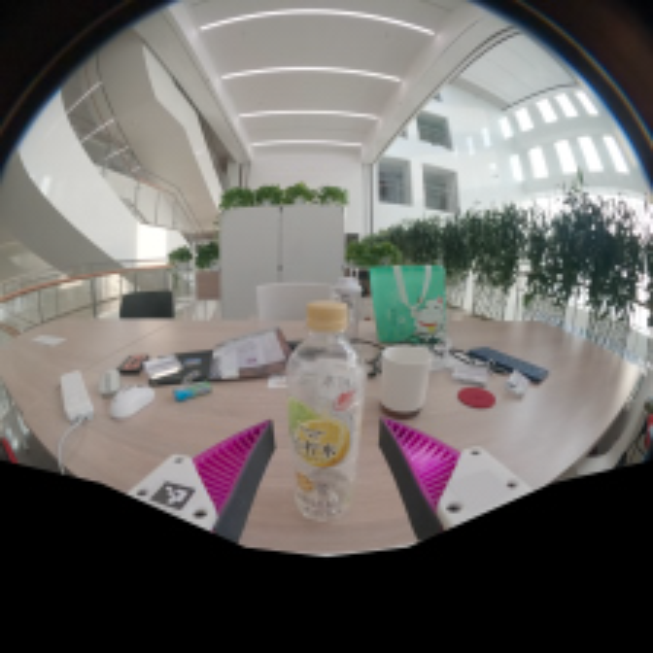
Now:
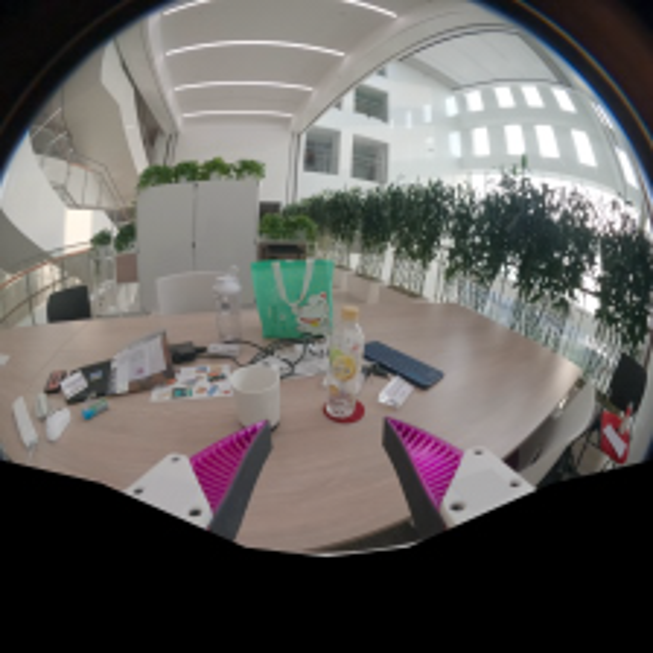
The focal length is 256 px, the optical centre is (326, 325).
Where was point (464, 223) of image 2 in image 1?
[539, 245]
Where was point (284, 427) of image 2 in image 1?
[426, 412]
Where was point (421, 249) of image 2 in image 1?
[501, 275]
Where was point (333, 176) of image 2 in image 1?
[407, 207]
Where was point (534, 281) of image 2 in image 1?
[602, 298]
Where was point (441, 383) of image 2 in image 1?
[547, 379]
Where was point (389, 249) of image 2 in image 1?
[470, 277]
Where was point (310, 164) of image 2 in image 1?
[383, 196]
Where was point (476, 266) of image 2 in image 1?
[552, 289]
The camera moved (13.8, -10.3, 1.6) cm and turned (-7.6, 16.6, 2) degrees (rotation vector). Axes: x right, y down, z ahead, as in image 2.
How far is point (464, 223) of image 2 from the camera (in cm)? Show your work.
In image 1: (539, 245)
Lens distortion: too large to triangulate
Estimated depth ≈ 241.5 cm
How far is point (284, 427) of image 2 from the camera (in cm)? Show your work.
In image 1: (426, 412)
Lens distortion: too large to triangulate
Estimated depth ≈ 45.9 cm
